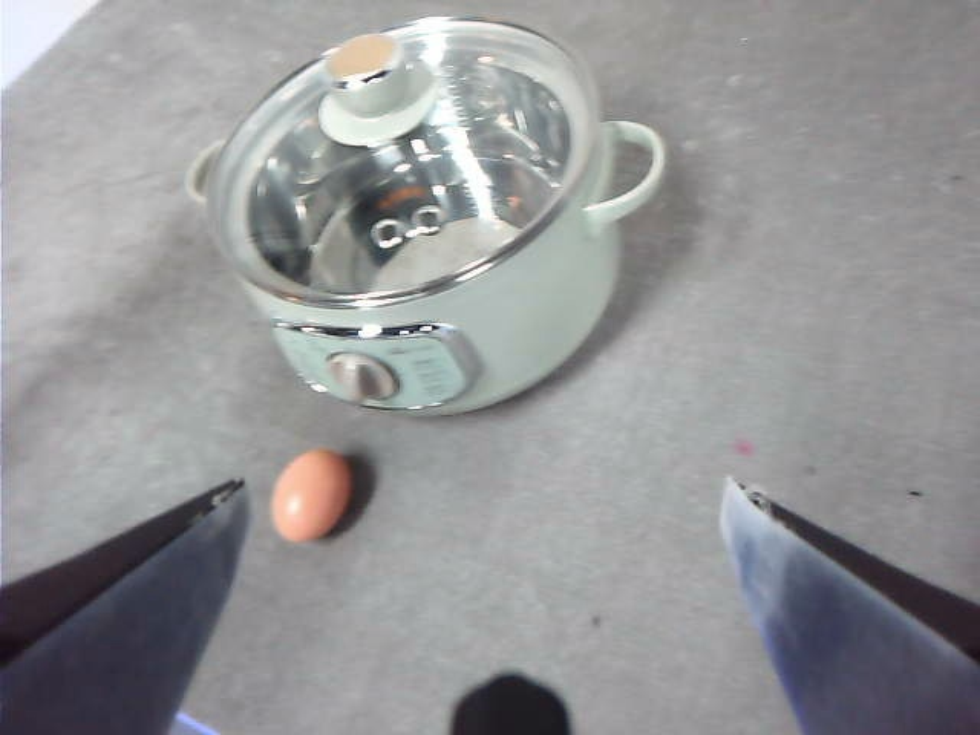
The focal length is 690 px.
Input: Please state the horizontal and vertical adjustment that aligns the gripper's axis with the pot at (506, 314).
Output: 0.1 inches right; 1.4 inches down
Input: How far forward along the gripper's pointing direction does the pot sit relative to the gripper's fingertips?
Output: About 9.5 inches
